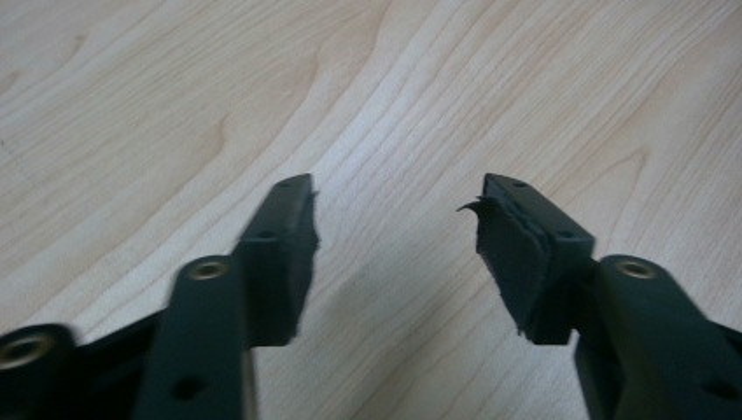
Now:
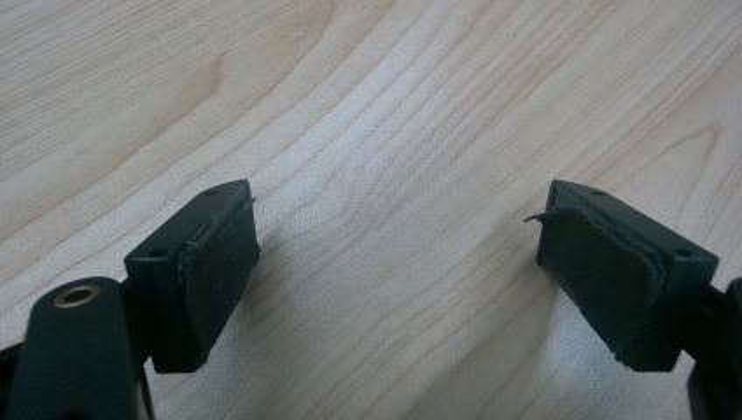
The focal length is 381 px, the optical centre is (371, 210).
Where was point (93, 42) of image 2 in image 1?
[117, 114]
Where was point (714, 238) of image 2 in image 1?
[642, 247]
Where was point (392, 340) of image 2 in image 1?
[378, 351]
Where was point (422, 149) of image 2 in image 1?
[396, 188]
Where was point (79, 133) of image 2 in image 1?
[112, 195]
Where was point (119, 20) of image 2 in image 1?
[136, 92]
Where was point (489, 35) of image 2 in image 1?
[450, 82]
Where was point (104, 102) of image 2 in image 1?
[130, 166]
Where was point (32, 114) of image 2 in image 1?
[73, 182]
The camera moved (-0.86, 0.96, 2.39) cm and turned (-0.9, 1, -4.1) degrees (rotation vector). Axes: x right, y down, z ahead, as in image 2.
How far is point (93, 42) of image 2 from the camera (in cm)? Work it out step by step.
In image 1: (117, 114)
Lens distortion: small
Without the rotation = (117, 114) rotated by (0.9, -1, 4.1) degrees = (114, 88)
Disparity in y = 88 - 42 = 46 px
Pixels from centre = 88 - 210 = -122 px
Depth = (focal length · move down - pixels from centre · move ahead) / disparity = (381 · 0.96 - (-122) · 2.39) / 46 = (365.76 - (-291.58)) / 46 = 657.34 / 46 = 14.3 cm
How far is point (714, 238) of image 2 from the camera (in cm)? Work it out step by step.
In image 1: (642, 247)
Lens distortion: small
Without the rotation = (642, 247) rotated by (0.9, -1, 4.1) degrees = (629, 259)
Disparity in x = 629 - 714 = -85 px
Pixels from centre = 629 - 371 = 258 px
Depth = (focal length · move right - pixels from centre · move ahead) / disparity = (381 · (-0.86) - 258 · 2.39) / (-85) = (-327.66 - 616.62) / (-85) = -944.28 / (-85) = 11.1 cm
